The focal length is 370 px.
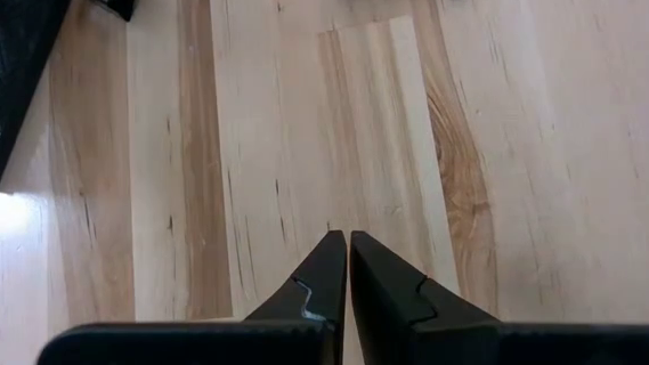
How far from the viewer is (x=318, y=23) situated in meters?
0.163

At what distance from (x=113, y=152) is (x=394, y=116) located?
12.9cm

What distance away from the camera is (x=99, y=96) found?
0.579 feet

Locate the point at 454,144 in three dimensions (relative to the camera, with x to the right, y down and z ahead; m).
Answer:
(0.051, -0.015, 0.145)

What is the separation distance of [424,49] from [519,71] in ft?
0.124

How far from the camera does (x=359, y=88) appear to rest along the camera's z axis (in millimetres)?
155

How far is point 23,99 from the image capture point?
0.179 metres

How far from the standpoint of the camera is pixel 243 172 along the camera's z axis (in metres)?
0.158

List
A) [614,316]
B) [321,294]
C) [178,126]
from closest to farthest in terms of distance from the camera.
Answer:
1. [321,294]
2. [614,316]
3. [178,126]

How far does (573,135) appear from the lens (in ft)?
0.454

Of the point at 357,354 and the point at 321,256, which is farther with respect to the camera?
the point at 357,354

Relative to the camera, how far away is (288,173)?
0.507 feet

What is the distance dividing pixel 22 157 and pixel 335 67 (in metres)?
0.160

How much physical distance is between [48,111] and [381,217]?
17.0 centimetres

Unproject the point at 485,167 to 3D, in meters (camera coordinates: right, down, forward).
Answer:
(0.062, -0.006, 0.142)

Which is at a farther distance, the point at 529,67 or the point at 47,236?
the point at 47,236

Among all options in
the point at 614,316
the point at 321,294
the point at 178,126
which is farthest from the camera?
the point at 178,126

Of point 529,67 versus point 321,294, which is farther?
point 529,67

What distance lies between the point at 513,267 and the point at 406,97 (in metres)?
0.077

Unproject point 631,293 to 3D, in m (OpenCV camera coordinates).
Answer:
(0.106, 0.038, 0.127)

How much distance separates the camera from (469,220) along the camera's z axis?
0.140 metres

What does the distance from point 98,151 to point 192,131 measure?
4.8 cm

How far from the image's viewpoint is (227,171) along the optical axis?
0.159 meters
